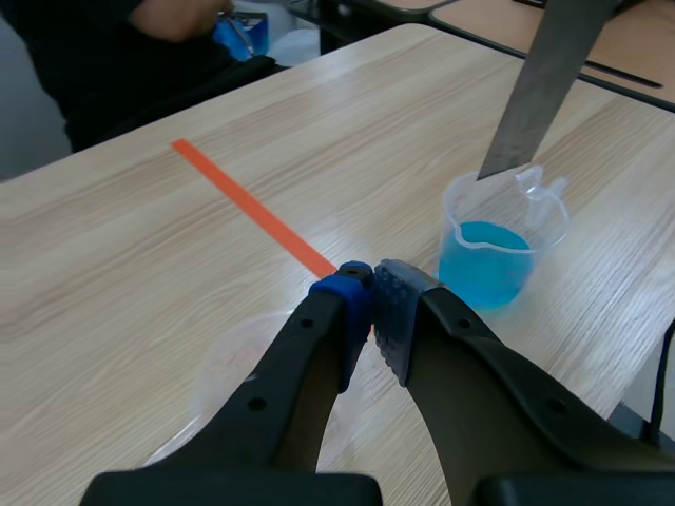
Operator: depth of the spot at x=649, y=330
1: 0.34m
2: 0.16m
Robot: 1
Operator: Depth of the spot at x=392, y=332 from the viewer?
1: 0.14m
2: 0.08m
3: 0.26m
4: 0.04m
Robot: 2
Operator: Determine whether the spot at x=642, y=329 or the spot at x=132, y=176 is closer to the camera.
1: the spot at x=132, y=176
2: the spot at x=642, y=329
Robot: 2
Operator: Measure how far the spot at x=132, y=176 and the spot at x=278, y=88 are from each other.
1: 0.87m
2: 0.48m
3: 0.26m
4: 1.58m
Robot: 3
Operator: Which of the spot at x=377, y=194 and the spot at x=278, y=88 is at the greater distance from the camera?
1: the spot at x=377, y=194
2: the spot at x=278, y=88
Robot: 2
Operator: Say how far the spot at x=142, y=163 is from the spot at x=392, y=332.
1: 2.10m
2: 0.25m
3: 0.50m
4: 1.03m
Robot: 3
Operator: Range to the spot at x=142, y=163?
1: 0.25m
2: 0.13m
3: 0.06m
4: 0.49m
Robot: 4
